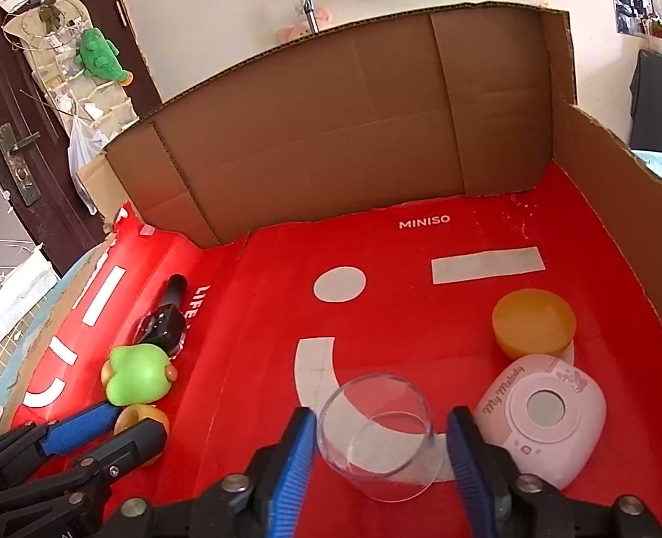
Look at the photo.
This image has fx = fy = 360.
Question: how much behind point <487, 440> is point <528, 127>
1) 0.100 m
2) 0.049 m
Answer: 1)

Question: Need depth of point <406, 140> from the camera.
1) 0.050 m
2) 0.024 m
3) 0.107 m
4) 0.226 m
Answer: 4)

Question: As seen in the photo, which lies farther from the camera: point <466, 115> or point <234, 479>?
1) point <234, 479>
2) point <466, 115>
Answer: 2)

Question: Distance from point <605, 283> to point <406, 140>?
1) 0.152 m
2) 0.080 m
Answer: 1)

